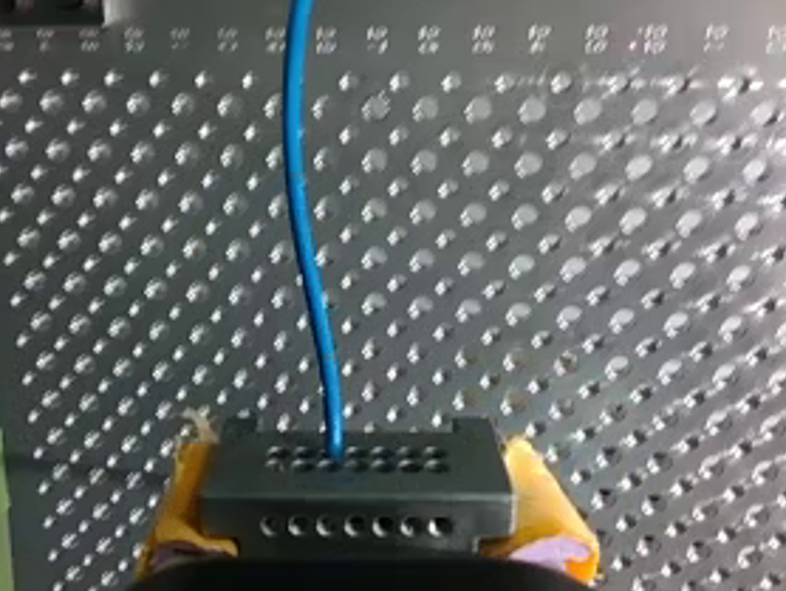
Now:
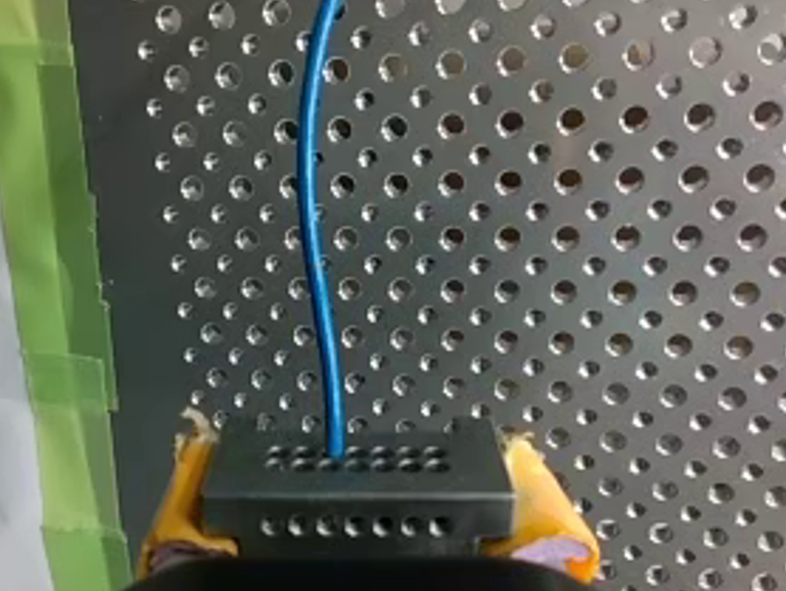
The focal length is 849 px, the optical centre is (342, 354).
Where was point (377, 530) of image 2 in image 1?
moved
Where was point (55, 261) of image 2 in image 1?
out of view
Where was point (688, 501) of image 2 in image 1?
out of view
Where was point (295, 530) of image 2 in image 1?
moved
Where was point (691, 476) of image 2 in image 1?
out of view
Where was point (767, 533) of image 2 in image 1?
out of view
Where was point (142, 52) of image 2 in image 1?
out of view
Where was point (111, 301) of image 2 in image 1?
out of view
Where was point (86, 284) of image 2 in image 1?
out of view
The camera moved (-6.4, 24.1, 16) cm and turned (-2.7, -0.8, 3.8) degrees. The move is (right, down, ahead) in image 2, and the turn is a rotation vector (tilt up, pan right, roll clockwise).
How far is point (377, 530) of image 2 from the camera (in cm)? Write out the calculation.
In image 1: it moved, so can't triangulate
Estimated depth ≈ 11.1 cm
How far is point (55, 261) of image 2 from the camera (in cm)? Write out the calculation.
In image 1: out of view, so can't triangulate
Estimated depth ≈ 35.4 cm
